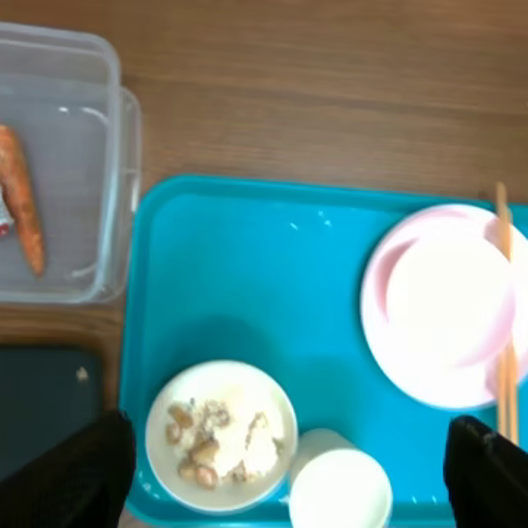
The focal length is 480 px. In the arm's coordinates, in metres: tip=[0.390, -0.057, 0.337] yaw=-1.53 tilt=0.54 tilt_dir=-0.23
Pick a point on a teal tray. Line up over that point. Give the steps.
Teal tray: pixel (253, 250)
Spot straight below the gripper: (228, 325)
Offset right in the picture ≈ 0.020 m
Offset up in the picture ≈ 0.067 m
Picture right, in the arm's axes = (cos(yaw), sin(yaw)) = (cos(-1.53), sin(-1.53)) = (0.041, -0.999)
Picture up, in the arm's axes = (-sin(yaw), cos(yaw)) = (0.999, 0.041)
Move = offset right · picture right + offset up · picture up = 0.020 · (0.041, -0.999) + 0.067 · (0.999, 0.041) = (0.068, -0.017) m
Target = tip + move = (0.390, -0.057) + (0.068, -0.017) = (0.458, -0.074) m
Length of the move = √(0.068² + (-0.017)²) = 0.070 m
Already lined up (within 0.02 m)? 0.070 ≥ 0.02, so no
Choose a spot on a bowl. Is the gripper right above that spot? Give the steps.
Bowl: pixel (217, 380)
Spot straight below the gripper: (228, 325)
Offset right in the picture ≈ -0.009 m
Offset up in the picture ≈ -0.049 m
Picture right, in the arm's axes = (cos(yaw), sin(yaw)) = (cos(-1.53), sin(-1.53)) = (0.041, -0.999)
Picture up, in the arm's axes = (-sin(yaw), cos(yaw)) = (0.999, 0.041)
Move = offset right · picture right + offset up · picture up = -0.009 · (0.041, -0.999) + (-0.049) · (0.999, 0.041) = (-0.049, 0.007) m
Target = tip + move = (0.390, -0.057) + (-0.049, 0.007) = (0.341, -0.050) m
Length of the move = √((-0.049)² + 0.007²) = 0.049 m
Lined up (within 0.02 m)? 0.049 ≥ 0.02, so no
